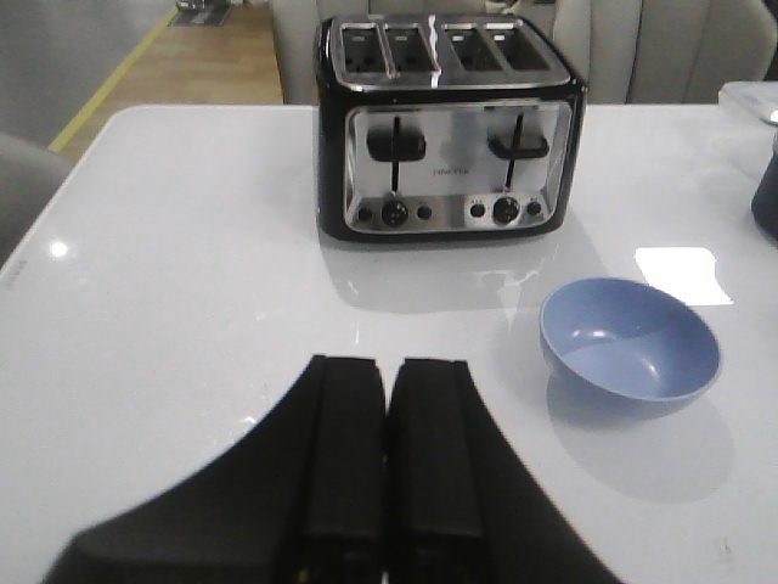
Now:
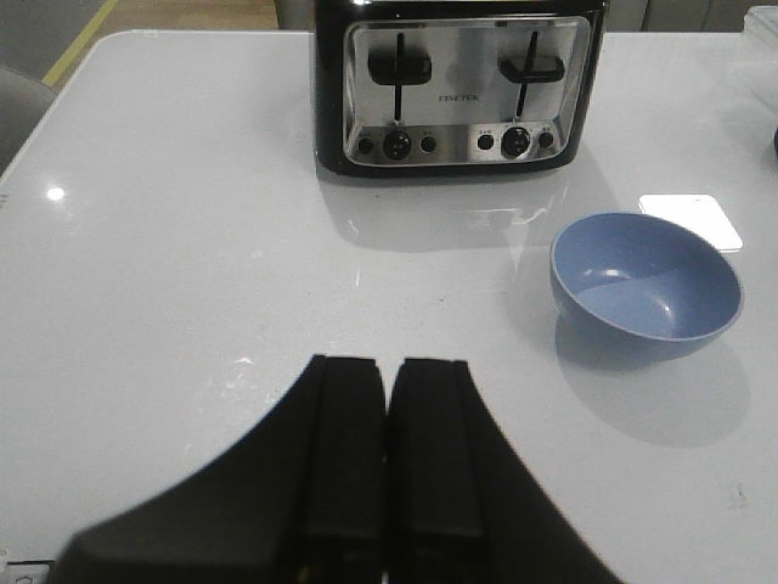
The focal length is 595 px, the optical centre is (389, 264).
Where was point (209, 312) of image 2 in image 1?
[215, 372]
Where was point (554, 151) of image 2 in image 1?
[542, 219]
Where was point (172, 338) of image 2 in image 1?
[179, 399]
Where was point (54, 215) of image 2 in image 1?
[69, 279]
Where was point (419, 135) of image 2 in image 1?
[415, 205]
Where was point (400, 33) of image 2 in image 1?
[397, 116]
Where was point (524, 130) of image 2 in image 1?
[513, 200]
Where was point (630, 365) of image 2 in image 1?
[618, 424]
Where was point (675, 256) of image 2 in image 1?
[658, 318]
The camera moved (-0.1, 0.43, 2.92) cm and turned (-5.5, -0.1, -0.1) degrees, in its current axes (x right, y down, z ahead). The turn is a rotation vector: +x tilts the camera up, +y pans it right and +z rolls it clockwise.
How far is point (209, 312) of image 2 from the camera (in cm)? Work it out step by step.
Match in image 1: (215, 372)
Lens distortion: small
With the camera's turn undone = (215, 372) rotated by (5.5, 0.1, 0.1) degrees = (218, 314)
Parallax in x = 218 - 209 = 9 px, too small to triangulate
Estimated depth ≈ 47.7 cm
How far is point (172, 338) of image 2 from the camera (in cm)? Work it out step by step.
Match in image 1: (179, 399)
Lens distortion: small
With the camera's turn undone = (179, 399) rotated by (5.5, 0.1, 0.1) degrees = (184, 340)
Parallax in x = 184 - 172 = 12 px
Pixels from centre = 184 - 389 = -205 px
Depth = (focal length × move right - pixels from centre × move ahead) / parallax = (595 × (-0.1) - (-205) × 2.92) / 12 = (-59.5 - (-598.6)) / 12 = 539.1 / 12 = 44.9 cm
